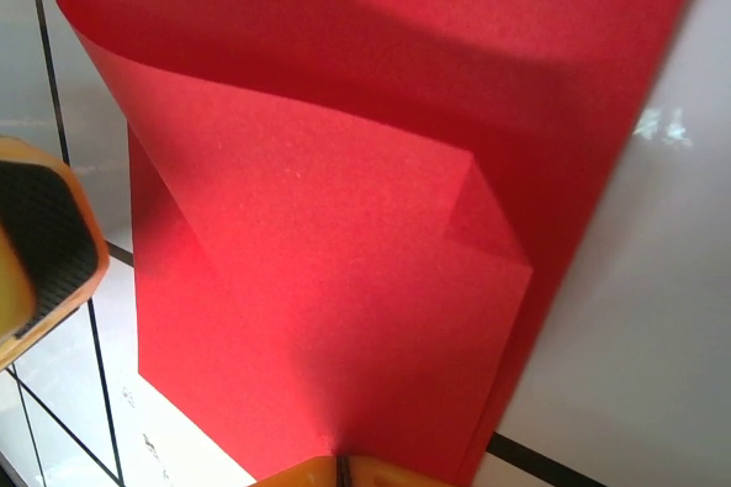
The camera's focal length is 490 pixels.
Query: Determine whether the red paper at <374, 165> is within 10 cm of the end-effector fingertips.
Result: Yep.
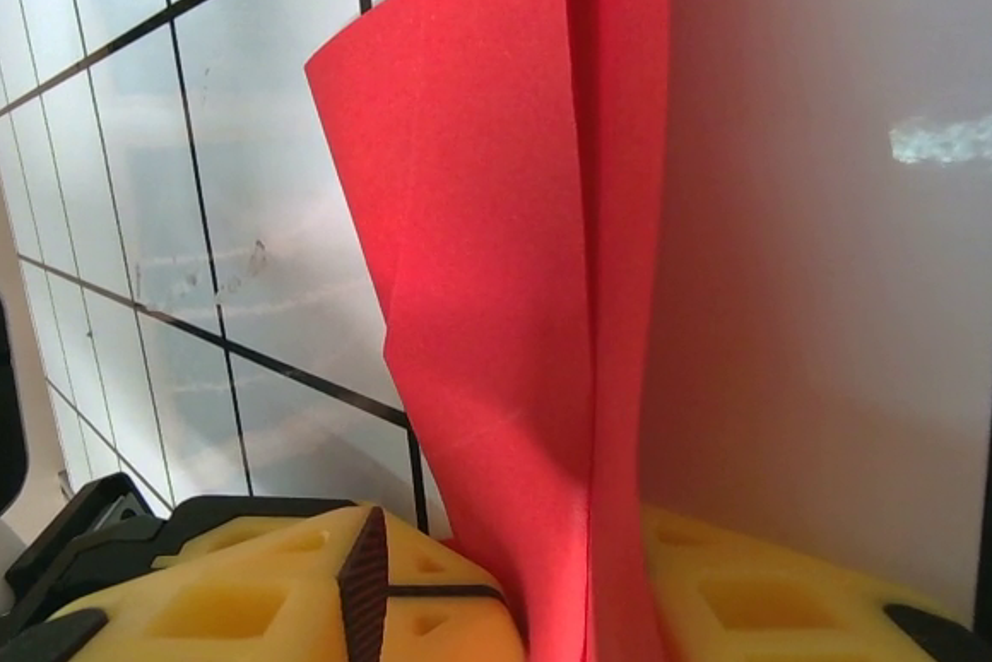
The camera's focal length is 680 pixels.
Query: Determine whether the red paper at <496, 144> is within 3 cm of the end-effector fingertips.
Result: Nope.
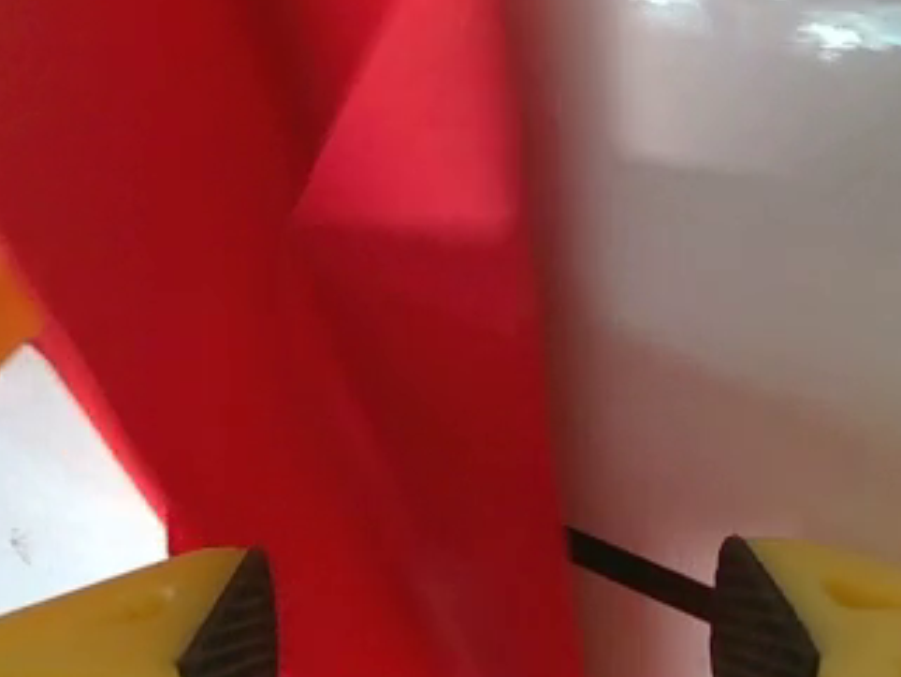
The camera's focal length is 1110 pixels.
Query: Determine whether the red paper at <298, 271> is within 2.8 cm of the end-effector fingertips.
Result: Nope.
